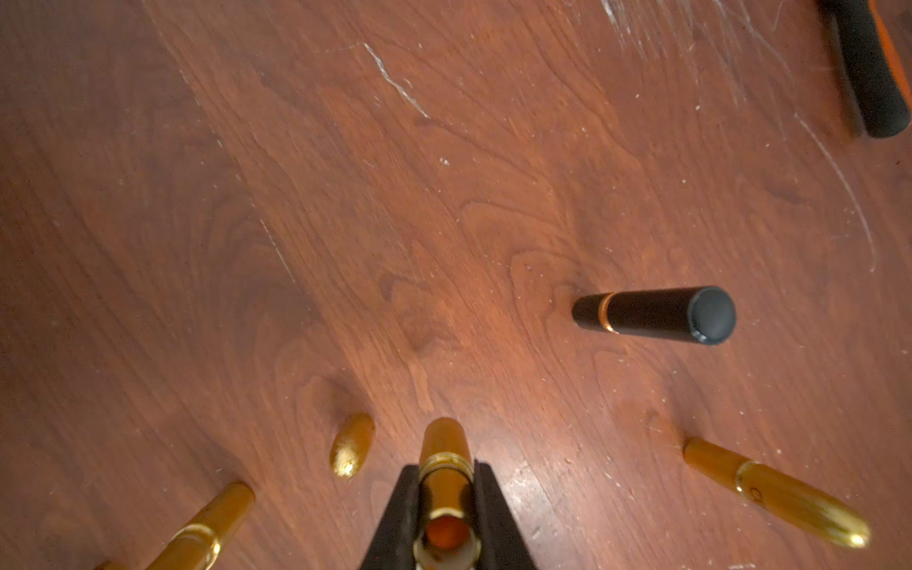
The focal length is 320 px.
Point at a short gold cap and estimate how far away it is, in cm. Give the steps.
Location: (354, 444)
Opposite edges: (335, 437), (368, 451)
Size in pixels = √((368 − 335)² + (451 − 437)²) = 36 px
Real size ≈ 1.6 cm
Distance = focal length × real size / size in pixels = 320 × 1.6 / 36 = 14.2 cm
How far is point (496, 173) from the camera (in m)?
0.192
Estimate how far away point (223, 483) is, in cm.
16.8
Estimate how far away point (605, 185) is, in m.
0.201
